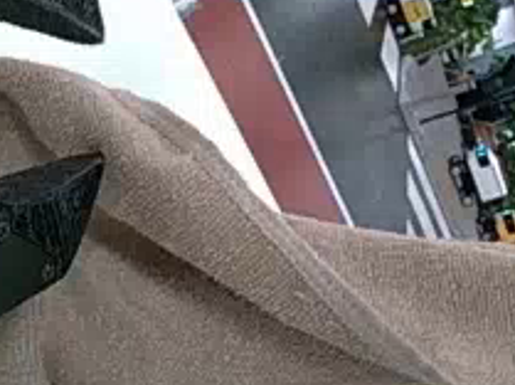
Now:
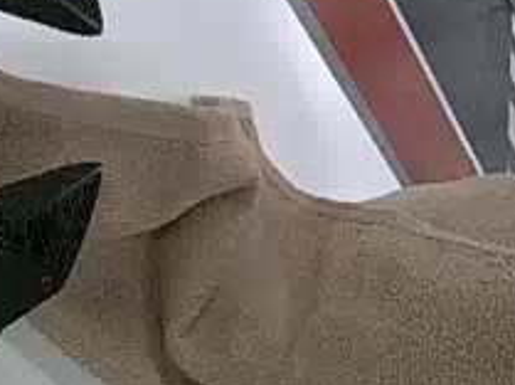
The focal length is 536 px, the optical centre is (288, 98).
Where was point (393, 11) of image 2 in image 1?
[303, 130]
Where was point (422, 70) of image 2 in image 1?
[329, 187]
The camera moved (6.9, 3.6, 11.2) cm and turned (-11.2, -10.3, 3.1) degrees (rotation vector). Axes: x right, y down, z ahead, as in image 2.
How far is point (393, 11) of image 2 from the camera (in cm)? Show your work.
Match in image 1: (303, 130)
Lens distortion: small
With the camera's turn undone = (303, 130) rotated by (11.2, 10.3, -3.1) degrees = (401, 20)
Disparity in y = 20 - 11 = 9 px, too small to triangulate
Depth ≈ 299.2 cm
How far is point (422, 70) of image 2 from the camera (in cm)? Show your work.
Match in image 1: (329, 187)
Lens distortion: small
With the camera's turn undone = (329, 187) rotated by (11.2, 10.3, -3.1) degrees = (429, 77)
Disparity in x = 429 - 422 = 7 px, too small to triangulate
Depth ≈ 311.0 cm
